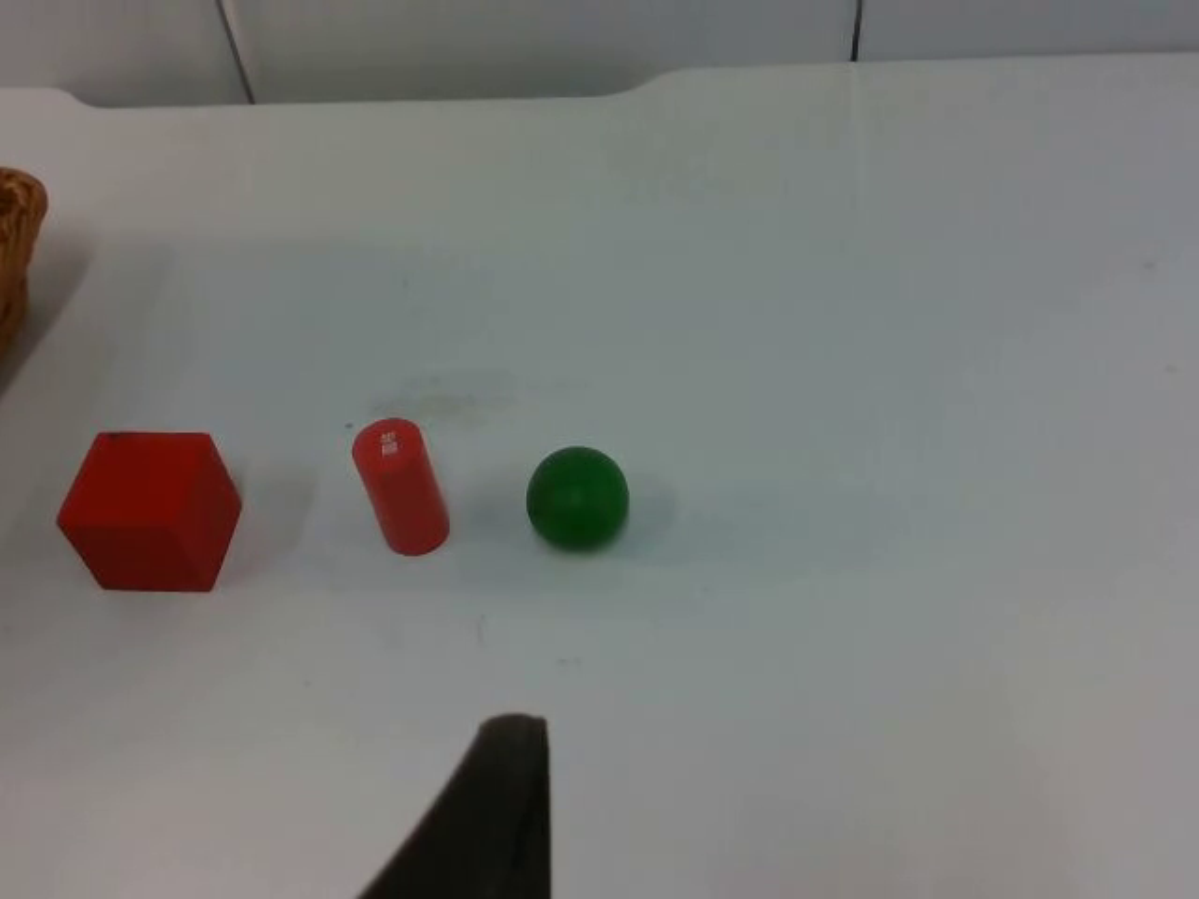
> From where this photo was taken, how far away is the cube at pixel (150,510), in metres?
0.455 metres
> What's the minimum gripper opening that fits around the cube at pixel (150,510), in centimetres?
7.4 centimetres
